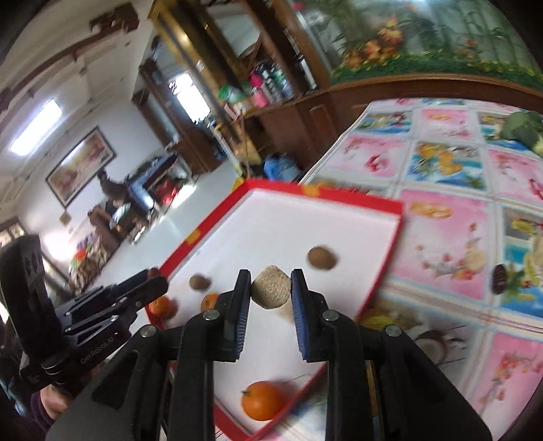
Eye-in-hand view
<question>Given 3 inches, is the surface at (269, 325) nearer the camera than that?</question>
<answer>nope</answer>
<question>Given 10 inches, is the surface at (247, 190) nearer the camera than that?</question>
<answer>nope</answer>
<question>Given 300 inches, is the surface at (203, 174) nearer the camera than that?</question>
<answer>yep</answer>
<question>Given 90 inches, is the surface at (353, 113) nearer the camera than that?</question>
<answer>yep</answer>
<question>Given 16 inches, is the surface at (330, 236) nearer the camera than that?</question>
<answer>yep</answer>
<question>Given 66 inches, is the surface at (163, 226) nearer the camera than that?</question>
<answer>nope</answer>
